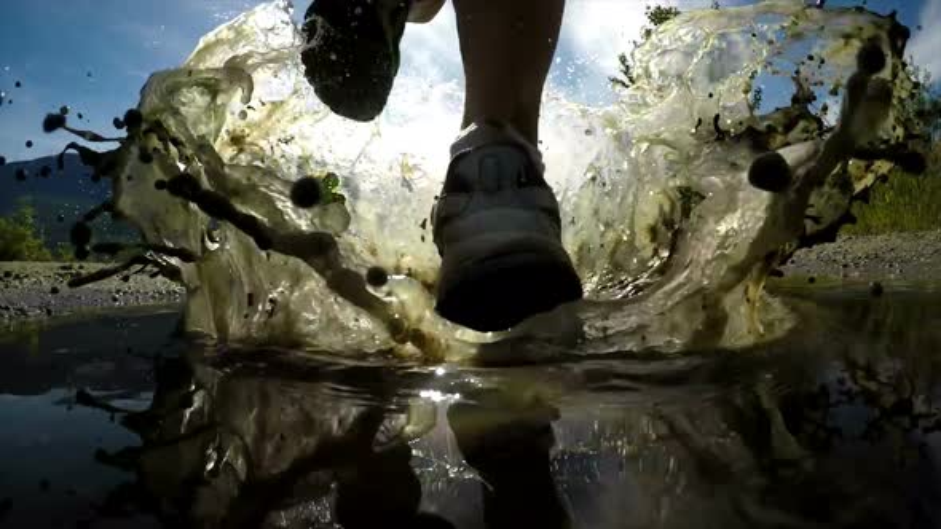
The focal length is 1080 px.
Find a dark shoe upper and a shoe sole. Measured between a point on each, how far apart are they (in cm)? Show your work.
Dark shoe upper: at (500, 236), depth ≈ 67.0 cm
Shoe sole: at (504, 282), depth ≈ 65.5 cm
Gap in the image plane ≈ 2.9 cm
Depth gap = 67.0 − 65.5 = 1.5 cm
Distance = √(gap in the image plane² + depth gap²) = √(2.9² + 1.5²) = 3.3 cm
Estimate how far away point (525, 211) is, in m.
0.691
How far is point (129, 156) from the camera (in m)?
0.777
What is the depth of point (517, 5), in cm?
75.7
